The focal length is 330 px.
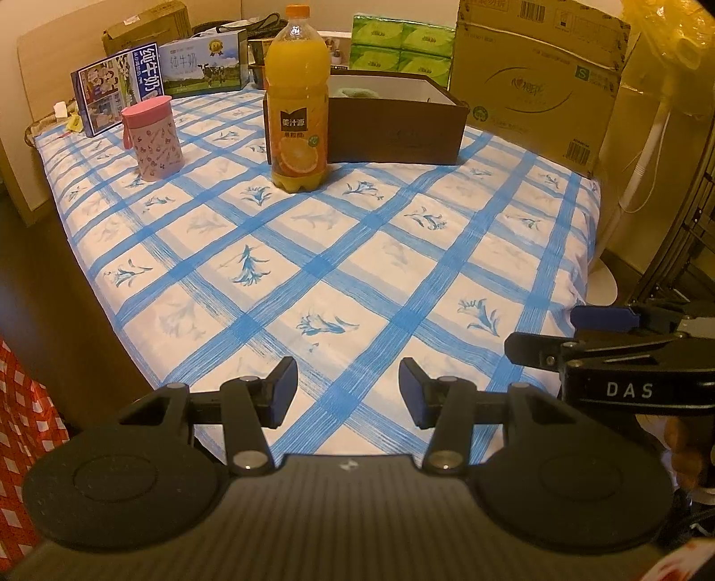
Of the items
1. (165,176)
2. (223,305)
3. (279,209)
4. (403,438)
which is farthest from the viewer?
(165,176)

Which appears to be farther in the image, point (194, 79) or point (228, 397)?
point (194, 79)

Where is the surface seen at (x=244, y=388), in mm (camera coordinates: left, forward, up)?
(32, 95, -32)

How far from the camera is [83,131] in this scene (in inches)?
29.25

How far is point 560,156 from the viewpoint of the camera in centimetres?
62.7

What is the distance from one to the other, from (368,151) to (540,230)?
0.312 m

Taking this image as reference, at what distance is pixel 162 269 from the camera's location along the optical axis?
1.177 ft

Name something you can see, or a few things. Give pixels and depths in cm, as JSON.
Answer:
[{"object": "orange juice bottle", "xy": [296, 103], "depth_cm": 38.8}, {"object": "large cardboard carton", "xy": [541, 80], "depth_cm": 54.6}, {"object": "brown open box", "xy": [397, 130], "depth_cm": 51.1}, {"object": "blue-checked sheet", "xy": [312, 250], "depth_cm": 39.5}, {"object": "pink lidded cup", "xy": [153, 136], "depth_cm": 45.1}]

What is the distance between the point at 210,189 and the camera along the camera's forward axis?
18.94 inches

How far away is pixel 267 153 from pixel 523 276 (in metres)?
0.442

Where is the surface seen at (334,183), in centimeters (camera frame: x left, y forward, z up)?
(2.2, 50.2, 15.6)

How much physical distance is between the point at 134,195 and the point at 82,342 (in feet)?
2.798

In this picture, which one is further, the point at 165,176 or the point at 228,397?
the point at 165,176

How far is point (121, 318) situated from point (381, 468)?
36.0 cm

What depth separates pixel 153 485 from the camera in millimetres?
46

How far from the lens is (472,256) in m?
0.401

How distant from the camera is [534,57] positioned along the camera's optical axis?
1.706ft

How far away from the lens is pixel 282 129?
41.6 centimetres
